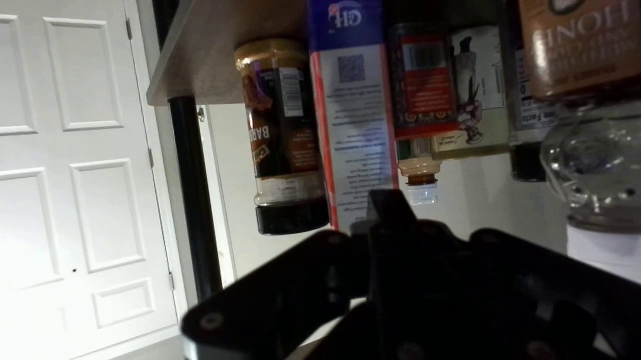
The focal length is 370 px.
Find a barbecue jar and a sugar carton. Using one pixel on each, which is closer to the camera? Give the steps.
Barbecue jar: at (283, 135), depth ≈ 25.8 cm
Sugar carton: at (355, 125), depth ≈ 19.3 cm
Depths: 19.3 < 25.8
Closer: sugar carton
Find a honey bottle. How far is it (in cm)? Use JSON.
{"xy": [595, 150], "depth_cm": 12.7}
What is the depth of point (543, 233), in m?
0.455
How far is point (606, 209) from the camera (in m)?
0.129
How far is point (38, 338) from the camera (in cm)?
187.7
